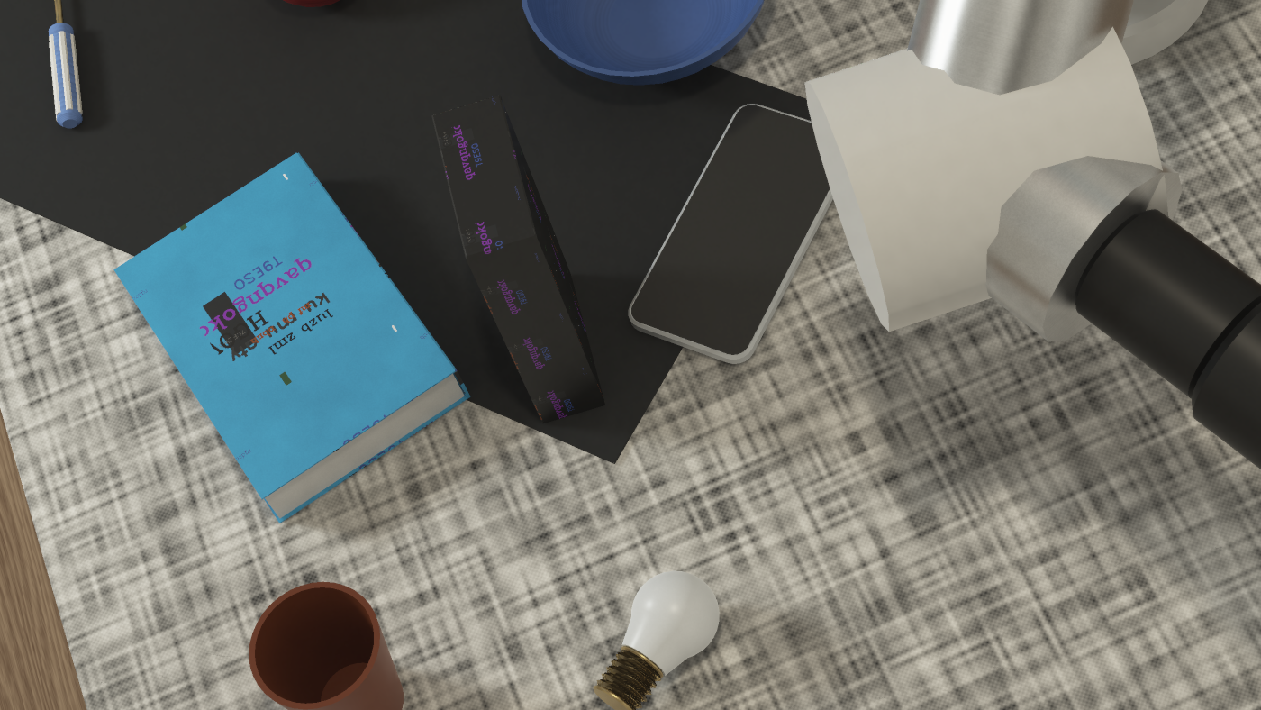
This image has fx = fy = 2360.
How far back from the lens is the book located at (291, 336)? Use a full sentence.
The book located at (291, 336) is at a depth of 1.27 m.

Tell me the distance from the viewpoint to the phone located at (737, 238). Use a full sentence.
Relative to the camera, the phone located at (737, 238) sits at a depth of 1.28 m.

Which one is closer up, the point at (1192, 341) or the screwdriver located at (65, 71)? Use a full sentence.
Of the point at (1192, 341) and the screwdriver located at (65, 71), the camera is closer to the point at (1192, 341).

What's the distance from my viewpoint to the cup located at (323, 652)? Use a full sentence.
In camera coordinates, the cup located at (323, 652) has a depth of 1.19 m.

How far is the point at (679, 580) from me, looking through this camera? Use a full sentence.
The picture puts the point at (679, 580) at a depth of 1.16 m.

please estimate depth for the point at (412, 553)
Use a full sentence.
The distance between the lens and the point at (412, 553) is 1.24 m.

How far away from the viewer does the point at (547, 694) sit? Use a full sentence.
Relative to the camera, the point at (547, 694) sits at a depth of 1.19 m.

